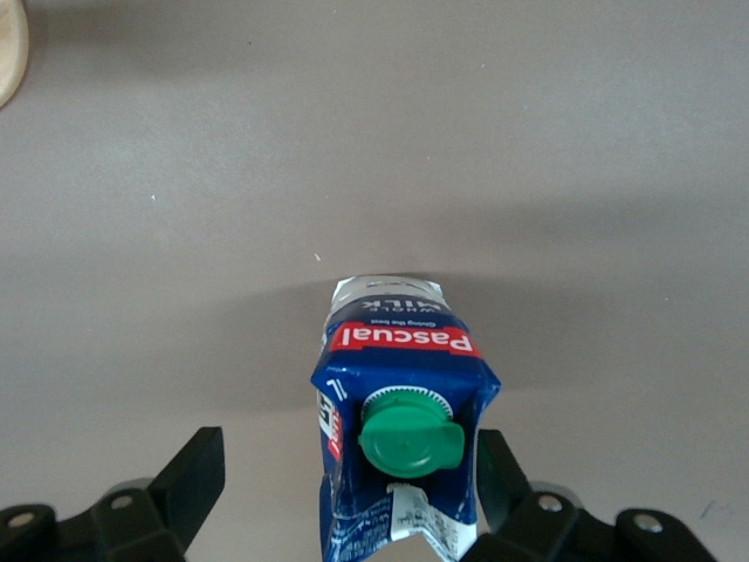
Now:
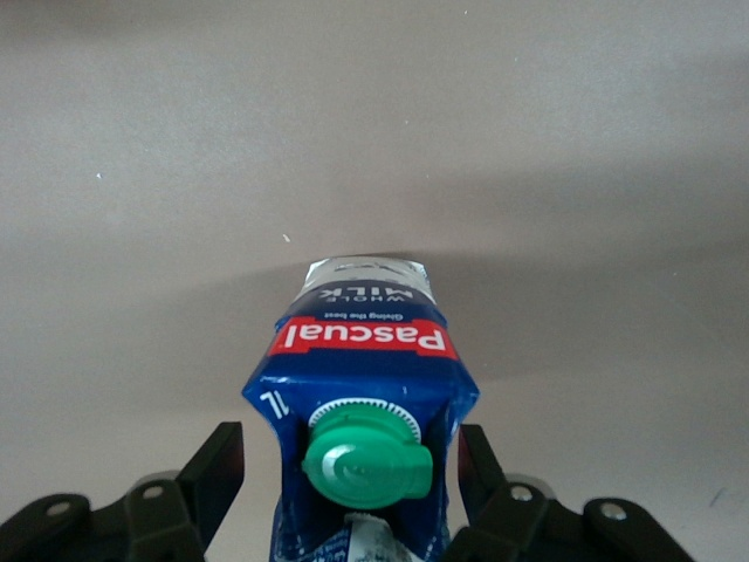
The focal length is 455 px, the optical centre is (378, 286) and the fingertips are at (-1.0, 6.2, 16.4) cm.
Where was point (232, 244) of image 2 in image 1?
[268, 261]
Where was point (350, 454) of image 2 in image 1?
[396, 430]
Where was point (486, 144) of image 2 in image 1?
[498, 179]
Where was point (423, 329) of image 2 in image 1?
[453, 334]
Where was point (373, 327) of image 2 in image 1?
[412, 331]
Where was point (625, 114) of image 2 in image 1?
[621, 156]
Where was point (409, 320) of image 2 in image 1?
[440, 327]
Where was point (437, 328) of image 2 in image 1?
[464, 334]
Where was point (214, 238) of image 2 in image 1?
[253, 255]
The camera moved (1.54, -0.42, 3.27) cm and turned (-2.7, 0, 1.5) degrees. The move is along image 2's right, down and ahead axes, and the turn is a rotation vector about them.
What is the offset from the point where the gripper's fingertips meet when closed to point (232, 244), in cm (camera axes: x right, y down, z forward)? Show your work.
In image 1: (268, 261)
Lens distortion: small
Without the rotation = (268, 261) rotated by (2.7, 0, -1.5) degrees = (267, 242)
Parallax in x = 267 - 232 = 35 px
Pixels from centre = 267 - 378 = -111 px
Depth = (focal length * move right - pixels from centre * move ahead) / parallax = (455 * 1.54 - (-111) * 3.27) / 35 = (700.7 - (-362.97)) / 35 = 1063.67 / 35 = 30.4 cm
Right of the camera = (x - centre x) * depth / focal length = (232 - 378) * 30.4 / 455 = -9.8 cm
Down from the camera = (y - centre y) * depth / focal length = (244 - 286) * 30.4 / 455 = -2.8 cm
From the fingertips = (right, down, depth) - fingertips = (-9.8, -2.8, 30.4) - (-1.0, 6.2, 16.4) = (-8.8, -9.0, 14.0) cm
Would closing now pinch that exact spot? no
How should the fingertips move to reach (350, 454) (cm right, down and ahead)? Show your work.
In image 1: (396, 430)
Lens distortion: small
Without the rotation = (396, 430) rotated by (2.7, 0, -1.5) degrees = (399, 406)
Parallax in x = 399 - 350 = 49 px
Pixels from centre = 399 - 378 = 21 px
Depth = (focal length * move right - pixels from centre * move ahead) / parallax = (455 * 1.54 - 21 * 3.27) / 49 = (700.7 - 68.67) / 49 = 632.03 / 49 = 12.9 cm
Right of the camera = (x - centre x) * depth / focal length = (350 - 378) * 12.9 / 455 = -0.8 cm
Down from the camera = (y - centre y) * depth / focal length = (454 - 286) * 12.9 / 455 = 4.8 cm
From the fingertips = (right, down, depth) - fingertips = (-0.8, 4.8, 12.9) - (-1.0, 6.2, 16.4) = (0.2, -1.4, -3.5) cm
Would closing now pinch that exact spot? maybe
